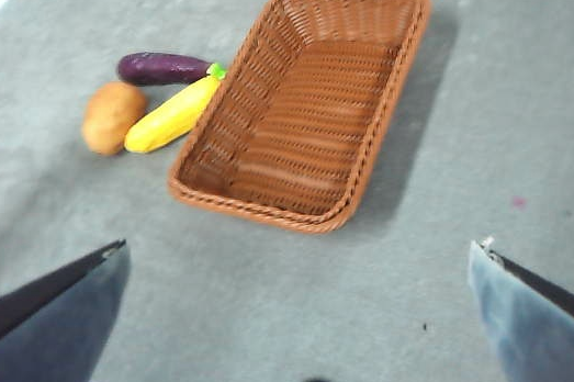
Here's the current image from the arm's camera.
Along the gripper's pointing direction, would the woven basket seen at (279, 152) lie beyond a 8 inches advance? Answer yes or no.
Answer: yes
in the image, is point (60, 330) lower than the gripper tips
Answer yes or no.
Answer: yes
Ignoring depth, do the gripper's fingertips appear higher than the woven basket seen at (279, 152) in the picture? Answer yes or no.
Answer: no
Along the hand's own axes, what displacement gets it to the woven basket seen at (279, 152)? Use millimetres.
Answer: left: 33, down: 107 and forward: 366
